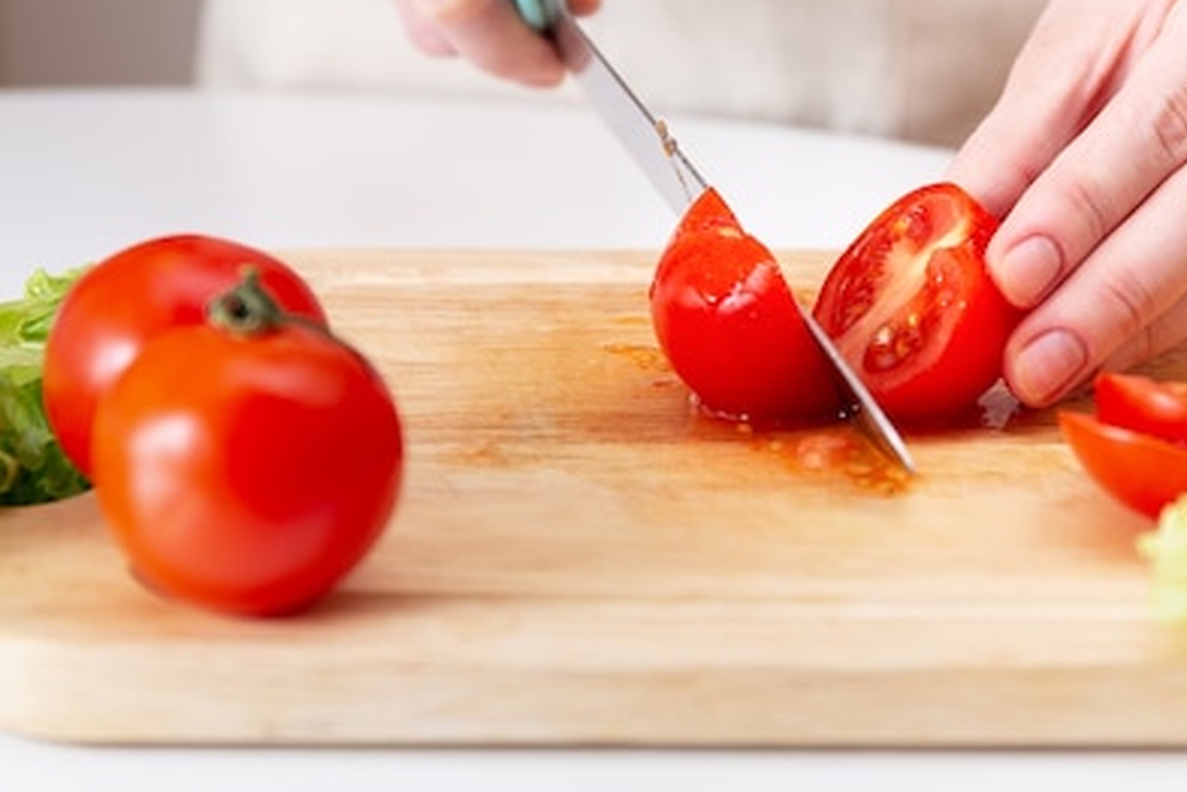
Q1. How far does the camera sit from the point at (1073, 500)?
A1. around 88.4 cm

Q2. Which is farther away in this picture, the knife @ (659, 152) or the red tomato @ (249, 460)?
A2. the knife

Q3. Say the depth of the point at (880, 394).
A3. around 92.2 cm

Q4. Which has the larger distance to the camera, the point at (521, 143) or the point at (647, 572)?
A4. the point at (521, 143)

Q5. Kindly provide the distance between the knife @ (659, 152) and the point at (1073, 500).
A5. around 14.8 cm

